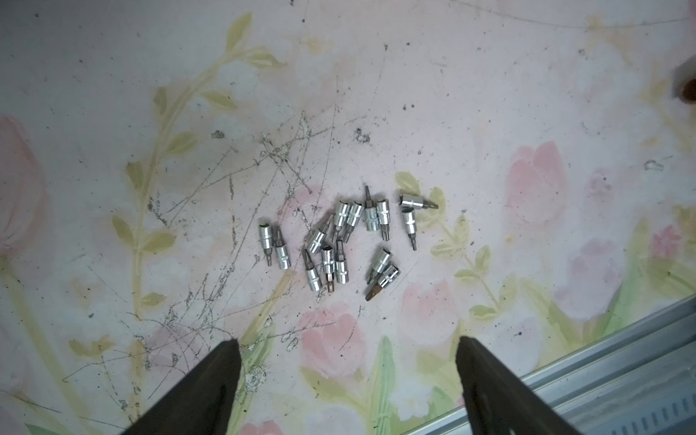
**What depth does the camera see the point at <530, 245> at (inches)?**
Its depth is about 8.9 inches.

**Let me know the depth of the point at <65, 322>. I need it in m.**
0.220 metres from the camera.

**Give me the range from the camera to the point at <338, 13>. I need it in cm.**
17.9 centimetres, roughly.

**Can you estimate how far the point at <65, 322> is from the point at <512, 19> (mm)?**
Around 428 millimetres.

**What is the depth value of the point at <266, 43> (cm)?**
About 18.1 centimetres.

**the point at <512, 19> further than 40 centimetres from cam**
No.

